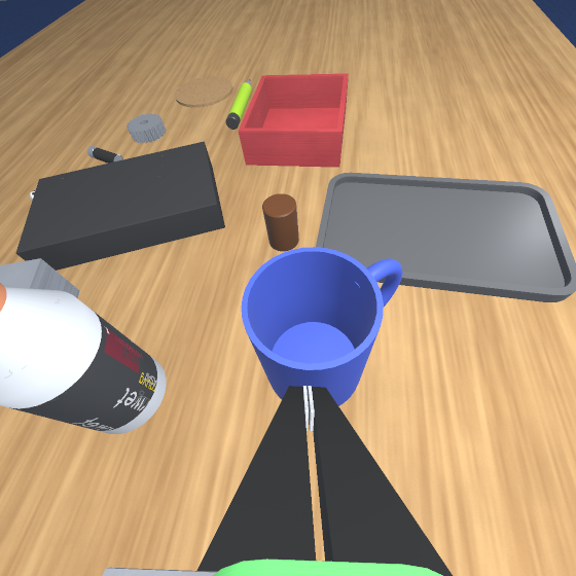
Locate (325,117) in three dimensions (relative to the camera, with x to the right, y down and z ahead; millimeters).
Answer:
(50, -226, 404)

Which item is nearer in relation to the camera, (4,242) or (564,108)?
(4,242)

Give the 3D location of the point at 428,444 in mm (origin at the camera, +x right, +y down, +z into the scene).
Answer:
(88, 98, 191)

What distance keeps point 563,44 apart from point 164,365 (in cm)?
71.3

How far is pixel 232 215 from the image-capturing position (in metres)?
0.32

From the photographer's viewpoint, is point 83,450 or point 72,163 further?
point 72,163

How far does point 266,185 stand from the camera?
34.2 centimetres

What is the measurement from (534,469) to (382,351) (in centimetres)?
10.7

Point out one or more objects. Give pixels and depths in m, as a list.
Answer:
- cylinder (281, 221): 0.254 m
- tray (453, 234): 0.278 m
- box (121, 207): 0.292 m
- mug (317, 317): 0.232 m
- bottle (73, 364): 0.142 m
- gear (146, 128): 0.402 m

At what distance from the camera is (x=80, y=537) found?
180mm

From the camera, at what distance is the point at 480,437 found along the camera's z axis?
191 millimetres

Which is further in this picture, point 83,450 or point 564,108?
point 564,108

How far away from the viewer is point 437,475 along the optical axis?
182mm

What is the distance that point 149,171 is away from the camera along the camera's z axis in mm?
320

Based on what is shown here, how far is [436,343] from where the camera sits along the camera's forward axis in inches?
8.91

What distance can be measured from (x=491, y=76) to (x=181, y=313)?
526 millimetres

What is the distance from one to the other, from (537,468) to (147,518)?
0.765 feet

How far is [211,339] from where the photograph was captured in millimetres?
243
